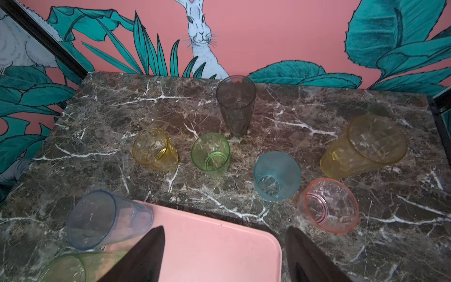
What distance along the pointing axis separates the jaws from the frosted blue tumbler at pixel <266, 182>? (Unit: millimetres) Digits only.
241

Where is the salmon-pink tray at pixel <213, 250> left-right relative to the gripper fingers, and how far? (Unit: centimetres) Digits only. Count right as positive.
-1.8

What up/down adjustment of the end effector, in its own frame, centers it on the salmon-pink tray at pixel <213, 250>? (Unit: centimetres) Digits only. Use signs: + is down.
25.3

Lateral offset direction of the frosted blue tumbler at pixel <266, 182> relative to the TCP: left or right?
right

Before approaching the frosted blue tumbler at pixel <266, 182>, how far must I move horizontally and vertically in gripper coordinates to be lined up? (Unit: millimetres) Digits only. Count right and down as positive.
(108, 158)

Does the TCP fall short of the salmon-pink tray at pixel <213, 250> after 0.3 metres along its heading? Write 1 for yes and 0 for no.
0

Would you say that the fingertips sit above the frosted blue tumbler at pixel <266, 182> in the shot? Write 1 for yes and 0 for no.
0

